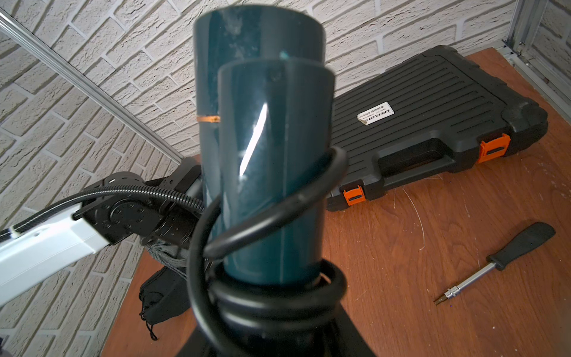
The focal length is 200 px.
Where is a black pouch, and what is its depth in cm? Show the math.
Pixel: (163, 295)
Endpoints: (143, 283), (175, 316)
Span in the image = sqrt((175 - 143)**2 + (316 - 283)**2) = 46 px
Actual span ~ 10.9 cm
Depth = focal length * actual span / span in the image = 200 * 10.9 / 46 = 47.4 cm
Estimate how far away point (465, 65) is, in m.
0.376
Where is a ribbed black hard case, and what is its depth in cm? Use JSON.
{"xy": [456, 108], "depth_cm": 34.8}
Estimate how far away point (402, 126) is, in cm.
38.2
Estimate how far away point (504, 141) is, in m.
0.313
